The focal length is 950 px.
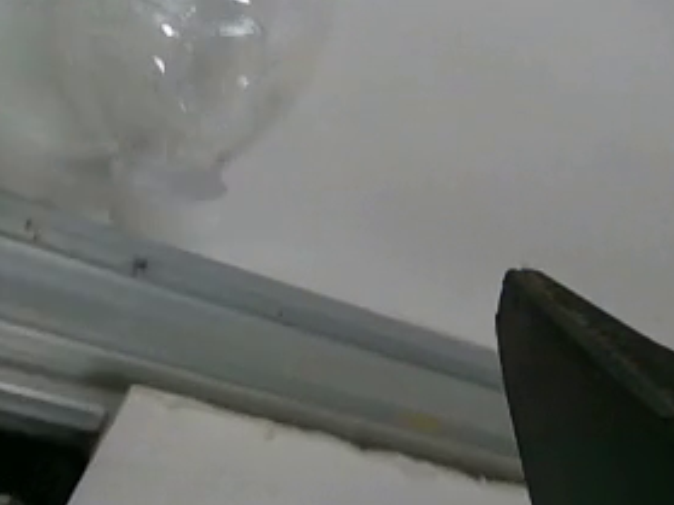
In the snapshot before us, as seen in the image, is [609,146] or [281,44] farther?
[609,146]

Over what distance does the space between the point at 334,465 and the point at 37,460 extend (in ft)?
0.380

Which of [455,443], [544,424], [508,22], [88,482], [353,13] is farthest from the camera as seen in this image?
[455,443]

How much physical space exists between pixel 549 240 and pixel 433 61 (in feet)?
0.310

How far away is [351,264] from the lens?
0.340m

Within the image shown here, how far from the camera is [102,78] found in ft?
0.857

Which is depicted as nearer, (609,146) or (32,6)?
(32,6)

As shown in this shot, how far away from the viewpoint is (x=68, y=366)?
321 mm

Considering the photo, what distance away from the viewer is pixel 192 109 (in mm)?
252

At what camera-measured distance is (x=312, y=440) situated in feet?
1.211

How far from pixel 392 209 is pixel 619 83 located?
9.4cm

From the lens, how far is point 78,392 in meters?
0.325

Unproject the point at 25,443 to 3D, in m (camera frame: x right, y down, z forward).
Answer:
(-0.105, 0.064, 0.318)

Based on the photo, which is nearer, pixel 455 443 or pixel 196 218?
pixel 196 218

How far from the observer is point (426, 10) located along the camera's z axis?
0.301 metres

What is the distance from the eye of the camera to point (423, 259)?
13.78 inches

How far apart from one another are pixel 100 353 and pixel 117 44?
0.114 meters

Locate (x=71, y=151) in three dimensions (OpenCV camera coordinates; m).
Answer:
(-0.080, -0.031, 0.280)

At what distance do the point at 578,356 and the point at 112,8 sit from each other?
0.614 ft

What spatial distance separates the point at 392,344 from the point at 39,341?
0.131m

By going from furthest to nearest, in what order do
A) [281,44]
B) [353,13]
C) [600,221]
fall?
[600,221]
[353,13]
[281,44]

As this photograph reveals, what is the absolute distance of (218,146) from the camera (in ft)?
0.826

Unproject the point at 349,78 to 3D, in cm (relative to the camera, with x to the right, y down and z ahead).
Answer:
(0.4, -5.6, 30.3)
